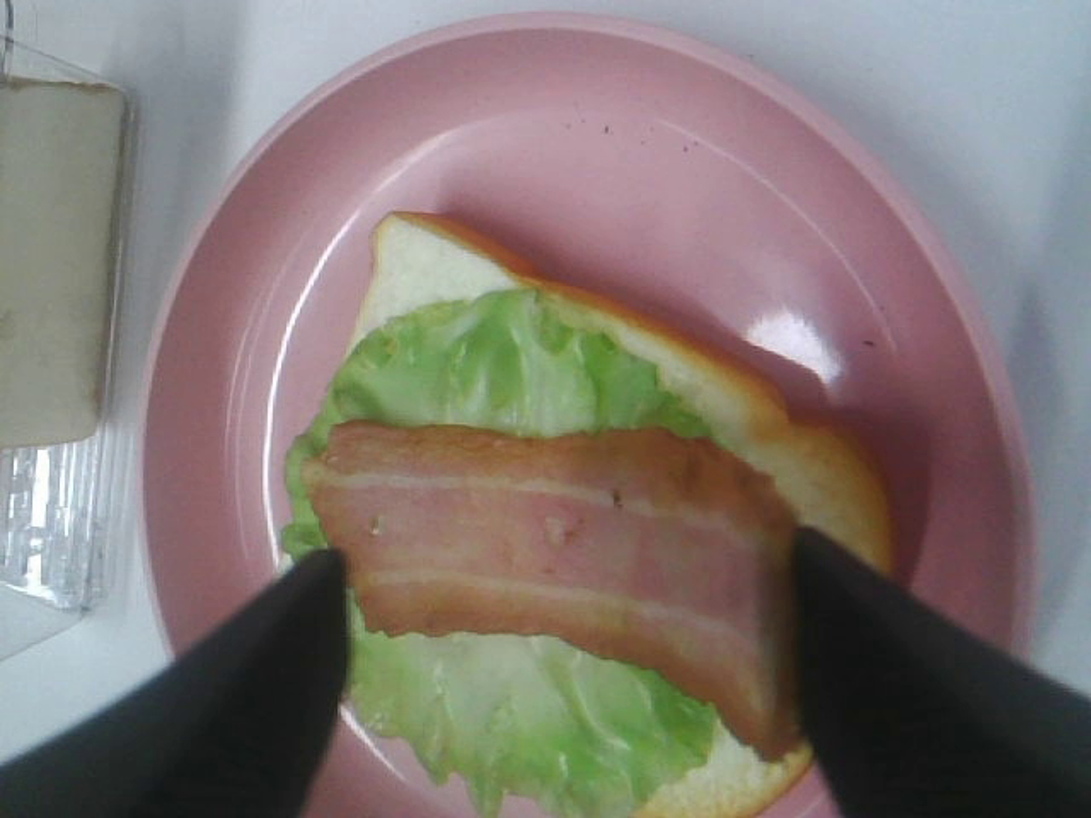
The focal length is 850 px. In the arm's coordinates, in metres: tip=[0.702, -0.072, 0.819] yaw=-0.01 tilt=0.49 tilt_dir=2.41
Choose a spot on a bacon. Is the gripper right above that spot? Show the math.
Bacon: at (638, 546)
Going straight down, the gripper lands at: (562, 586)
Offset right in the image ~ 0.012 m
Offset up in the image ~ 0.008 m
Image right, in the arm's axes = (cos(yaw), sin(yaw)) = (cos(-0.01), sin(-0.01)) = (1.000, -0.010)
Image up, in the arm's axes = (-sin(yaw), cos(yaw)) = (0.010, 1.000)
Move = offset right * image right + offset up * image up = 0.012 * (1.000, -0.010) + 0.008 * (0.010, 1.000) = (0.012, 0.008) m
New position = tip + move = (0.702, -0.072) + (0.012, 0.008) = (0.714, -0.064) m
Distance to move = sqrt(0.012**2 + 0.008**2) = 0.014 m
Lined up (within 0.02 m)? 0.014 < 0.02, so yes
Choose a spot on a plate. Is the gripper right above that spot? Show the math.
Plate: at (660, 178)
Going straight down, the gripper lands at: (562, 586)
Offset right in the image ~ -0.001 m
Offset up in the image ~ 0.071 m
Image right, in the arm's axes = (cos(yaw), sin(yaw)) = (cos(-0.01), sin(-0.01)) = (1.000, -0.010)
Image up, in the arm's axes = (-sin(yaw), cos(yaw)) = (0.010, 1.000)
Move = offset right * image right + offset up * image up = -0.001 * (1.000, -0.010) + 0.071 * (0.010, 1.000) = (0.000, 0.071) m
New position = tip + move = (0.702, -0.072) + (0.000, 0.071) = (0.702, -0.001) m
Distance to move = sqrt(0.000**2 + 0.071**2) = 0.071 m
Lined up (within 0.02 m)? 0.071 >= 0.02, so no
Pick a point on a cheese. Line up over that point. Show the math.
Cheese: at (62, 128)
Going straight down, the gripper lands at: (562, 586)
Offset right in the image ~ -0.166 m
Offset up in the image ~ 0.093 m
Image right, in the arm's axes = (cos(yaw), sin(yaw)) = (cos(-0.01), sin(-0.01)) = (1.000, -0.010)
Image up, in the arm's axes = (-sin(yaw), cos(yaw)) = (0.010, 1.000)
Move = offset right * image right + offset up * image up = -0.166 * (1.000, -0.010) + 0.093 * (0.010, 1.000) = (-0.165, 0.095) m
New position = tip + move = (0.702, -0.072) + (-0.165, 0.095) = (0.537, 0.023) m
Distance to move = sqrt((-0.165)**2 + 0.095**2) = 0.190 m
Already lined up (within 0.02 m)? 0.190 >= 0.02, so no
